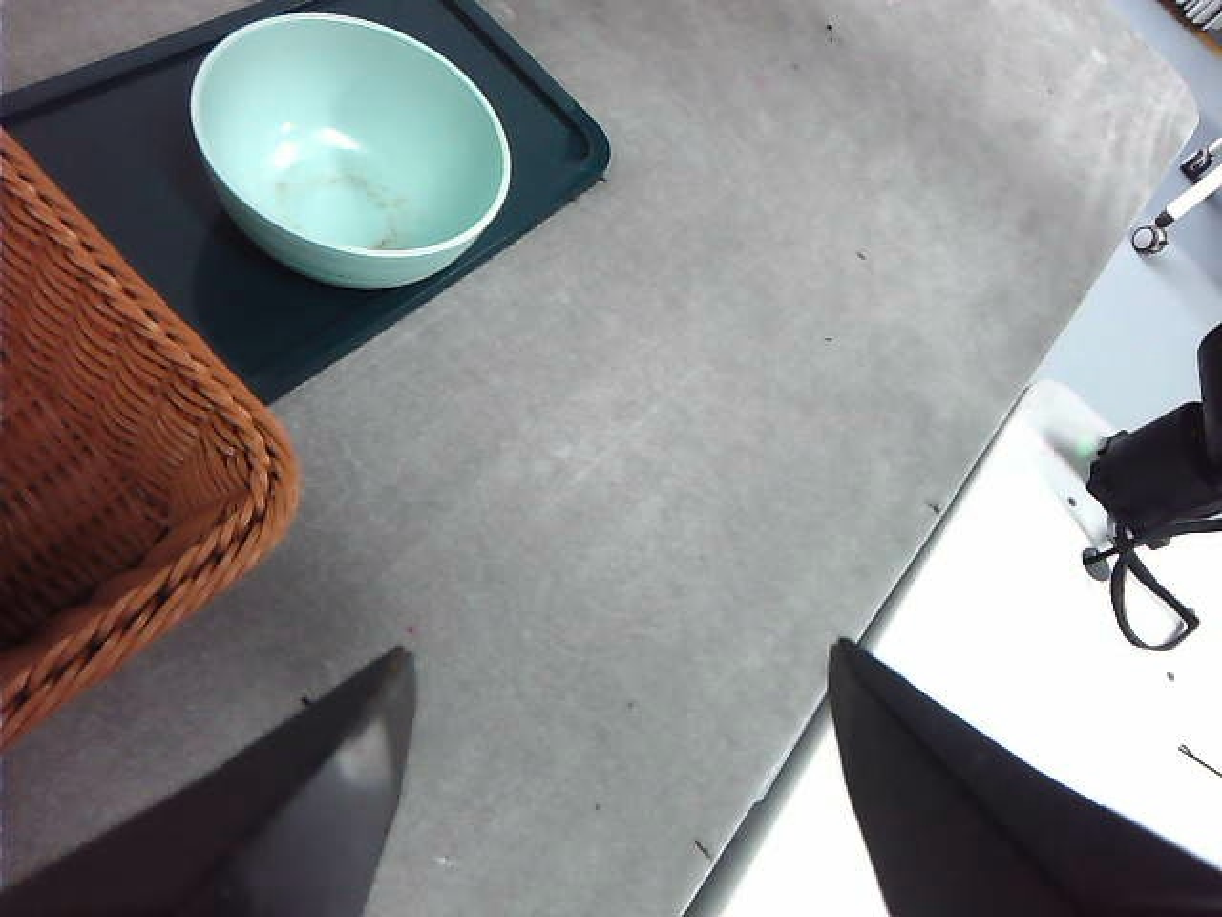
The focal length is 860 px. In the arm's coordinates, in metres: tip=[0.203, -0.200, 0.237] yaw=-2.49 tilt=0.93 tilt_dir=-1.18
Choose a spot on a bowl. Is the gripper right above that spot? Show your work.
Bowl: at (350, 146)
Spot straight below the gripper: (426, 844)
Offset right in the picture ≈ -0.069 m
Offset up in the picture ≈ 0.288 m
Picture right, in the arm's axes = (cos(yaw), sin(yaw)) = (cos(-2.49), sin(-2.49)) = (-0.795, -0.606)
Picture up, in the arm's axes = (-sin(yaw), cos(yaw)) = (0.606, -0.795)
Move = offset right × picture right + offset up × picture up = -0.069 × (-0.795, -0.606) + 0.288 × (0.606, -0.795) = (0.229, -0.187) m
New position = tip + move = (0.203, -0.200) + (0.229, -0.187) = (0.432, -0.387) m
Length of the move = √(0.229² + (-0.187)²) = 0.296 m
Lined up (within 0.02 m)? 0.296 ≥ 0.02, so no
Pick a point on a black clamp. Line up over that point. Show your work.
Black clamp: at (1158, 490)
Spot straight below the gripper: (426, 844)
Offset right in the picture ≈ 0.366 m
Offset up in the picture ≈ 0.183 m
Picture right, in the arm's axes = (cos(yaw), sin(yaw)) = (cos(-2.49), sin(-2.49)) = (-0.795, -0.606)
Picture up, in the arm's axes = (-sin(yaw), cos(yaw)) = (0.606, -0.795)
Move = offset right × picture right + offset up × picture up = 0.366 × (-0.795, -0.606) + 0.183 × (0.606, -0.795) = (-0.180, -0.367) m
New position = tip + move = (0.203, -0.200) + (-0.180, -0.367) = (0.023, -0.567) m
Length of the move = √((-0.180)² + (-0.367)²) = 0.409 m
Lined up before the move (within 0.02 m)? 0.409 ≥ 0.02, so no
